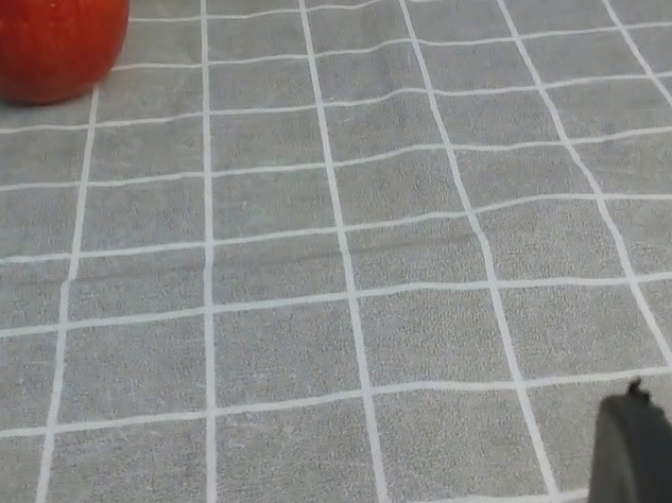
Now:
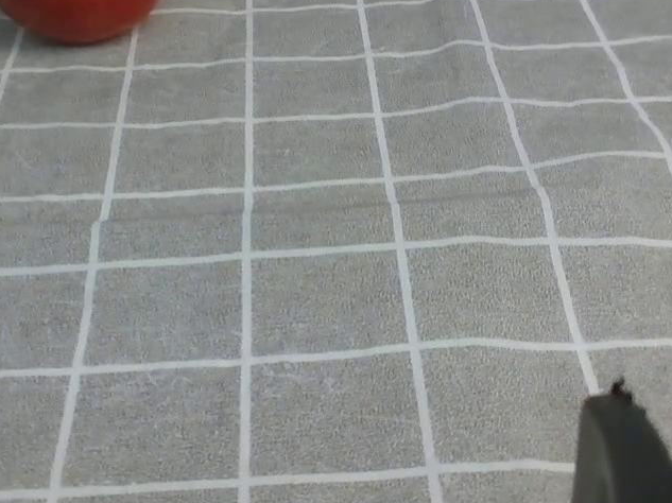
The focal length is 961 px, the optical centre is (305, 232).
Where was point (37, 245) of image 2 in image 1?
[9, 308]
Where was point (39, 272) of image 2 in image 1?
[12, 334]
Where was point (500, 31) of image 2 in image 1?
[442, 77]
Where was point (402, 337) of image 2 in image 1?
[356, 384]
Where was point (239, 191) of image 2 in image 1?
[200, 245]
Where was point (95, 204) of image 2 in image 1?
[63, 263]
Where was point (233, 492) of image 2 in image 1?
out of view
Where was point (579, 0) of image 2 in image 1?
[515, 44]
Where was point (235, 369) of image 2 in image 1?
[200, 421]
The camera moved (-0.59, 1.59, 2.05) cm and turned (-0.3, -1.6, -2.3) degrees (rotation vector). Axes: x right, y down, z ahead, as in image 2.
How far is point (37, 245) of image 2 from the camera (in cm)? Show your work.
Same point in image 1: (9, 308)
Lens distortion: small
With the camera's turn undone = (9, 308) rotated by (0.3, 1.6, 2.3) degrees = (36, 291)
Disparity in y = 291 - 245 = 46 px
Pixels from centre = 291 - 232 = 59 px
Depth = (focal length * move down - pixels from centre * move ahead) / disparity = (961 * 1.59 - 59 * 2.05) / 46 = (1527.99 - 120.95) / 46 = 1407.04 / 46 = 30.6 cm
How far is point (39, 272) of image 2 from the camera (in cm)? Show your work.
Same point in image 1: (12, 334)
Lens distortion: small
With the camera's turn undone = (12, 334) rotated by (0.3, 1.6, 2.3) degrees = (38, 317)
Disparity in y = 317 - 272 = 45 px
Pixels from centre = 317 - 232 = 85 px
Depth = (focal length * move down - pixels from centre * move ahead) / disparity = (961 * 1.59 - 85 * 2.05) / 45 = (1527.99 - 174.25) / 45 = 1353.74 / 45 = 30.1 cm
